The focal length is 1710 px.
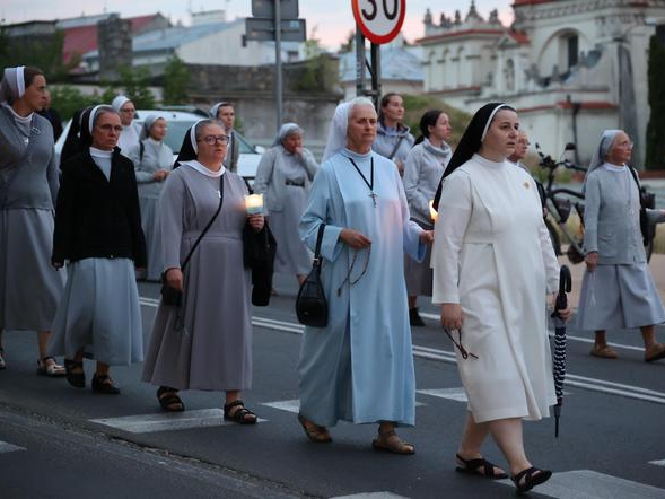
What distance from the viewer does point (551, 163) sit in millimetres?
22021

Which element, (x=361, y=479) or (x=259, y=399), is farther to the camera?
(x=259, y=399)

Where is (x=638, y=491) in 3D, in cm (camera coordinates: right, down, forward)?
(154, 122, 859)

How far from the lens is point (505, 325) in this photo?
8.50 m

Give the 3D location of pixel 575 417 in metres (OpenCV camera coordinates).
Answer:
(1.57, 1.09, 11.07)

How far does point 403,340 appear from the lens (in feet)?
31.4

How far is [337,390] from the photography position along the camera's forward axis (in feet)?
31.5

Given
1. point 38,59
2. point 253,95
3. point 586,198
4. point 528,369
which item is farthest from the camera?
point 38,59

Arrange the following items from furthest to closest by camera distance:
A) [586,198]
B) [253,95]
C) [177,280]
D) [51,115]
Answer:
[253,95] > [51,115] > [586,198] > [177,280]

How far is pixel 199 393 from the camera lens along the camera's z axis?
11533mm

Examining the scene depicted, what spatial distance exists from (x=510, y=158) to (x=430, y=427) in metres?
4.20

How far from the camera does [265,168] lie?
60.2 ft

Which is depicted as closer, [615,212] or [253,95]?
[615,212]

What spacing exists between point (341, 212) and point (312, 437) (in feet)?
4.20

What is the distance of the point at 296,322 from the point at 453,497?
754cm

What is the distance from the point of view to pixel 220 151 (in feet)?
34.8

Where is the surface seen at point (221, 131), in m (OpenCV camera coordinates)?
(-0.68, -0.73, 10.61)

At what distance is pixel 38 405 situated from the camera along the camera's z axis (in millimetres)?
10807

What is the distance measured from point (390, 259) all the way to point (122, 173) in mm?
2631

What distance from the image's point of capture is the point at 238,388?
10.4 metres

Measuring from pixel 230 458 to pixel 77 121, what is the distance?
160 inches

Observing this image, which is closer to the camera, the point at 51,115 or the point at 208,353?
the point at 208,353

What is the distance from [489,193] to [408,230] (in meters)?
1.20
